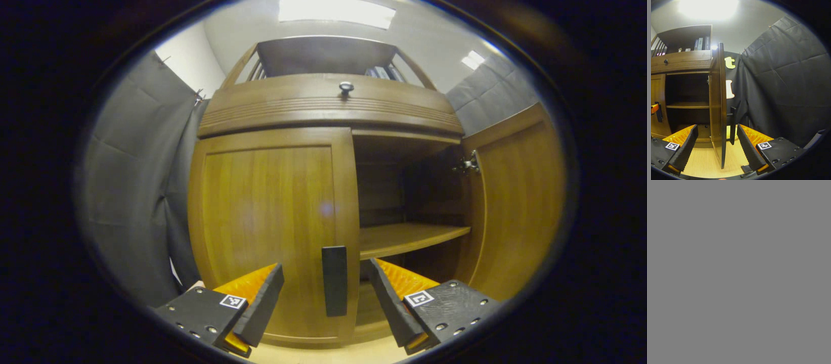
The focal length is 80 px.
As far as I can tell, the shoe cabinet at x=676, y=67 is 0.335 m from the camera.
Ranking the point at x=741, y=47 and the point at x=732, y=98 by depth, the farther comes out as the point at x=741, y=47.
In the comparison between the point at x=683, y=82 and the point at x=747, y=132, the closer to the camera is the point at x=747, y=132.
The estimated depth of the point at x=679, y=87 from the camera is 0.625 m.
The point at x=779, y=69 sits 0.728 m from the camera.
Seen from the camera, the point at x=670, y=72 lies at a depth of 0.320 m.
The distance from the shoe cabinet at x=676, y=67 to the point at x=683, y=82 is 0.379 m.
